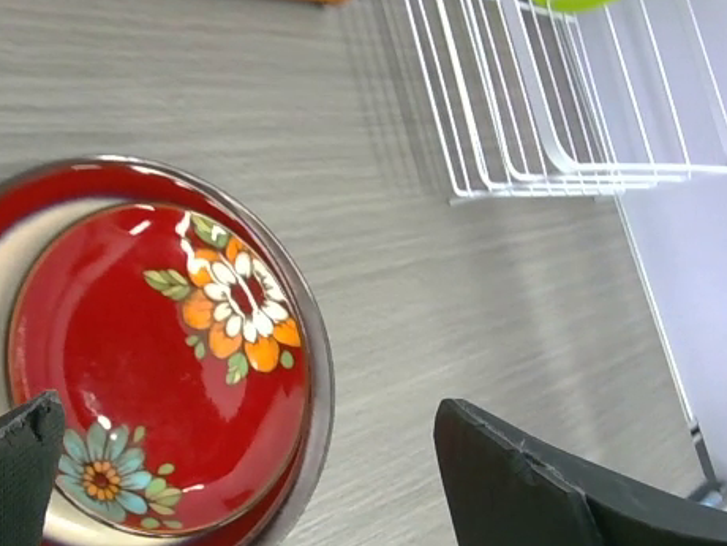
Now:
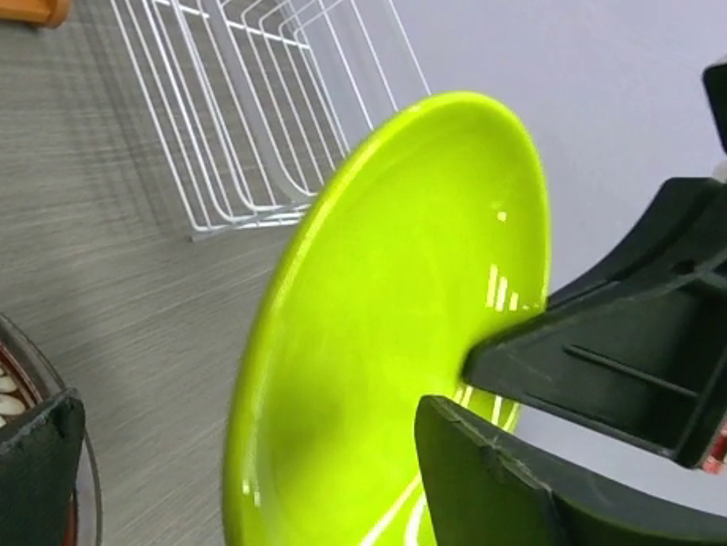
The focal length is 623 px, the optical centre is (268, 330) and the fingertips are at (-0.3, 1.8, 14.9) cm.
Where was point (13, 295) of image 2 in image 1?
[280, 229]
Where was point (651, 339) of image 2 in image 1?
out of view
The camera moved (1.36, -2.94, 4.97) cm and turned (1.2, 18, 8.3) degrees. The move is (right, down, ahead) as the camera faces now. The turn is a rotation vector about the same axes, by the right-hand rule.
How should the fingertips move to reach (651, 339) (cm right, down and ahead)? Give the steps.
Match in image 1: out of view, so can't triangulate
Depth by eye ≈ 21.5 cm
Right of the camera ≈ 13.4 cm
Down from the camera ≈ 0.3 cm
Offset = (right, down, depth) - fingertips = (13.4, 0.3, 21.5) - (-0.3, 1.8, 14.9) = (13.7, -1.5, 6.6) cm
Is that point where the fingertips would close? no
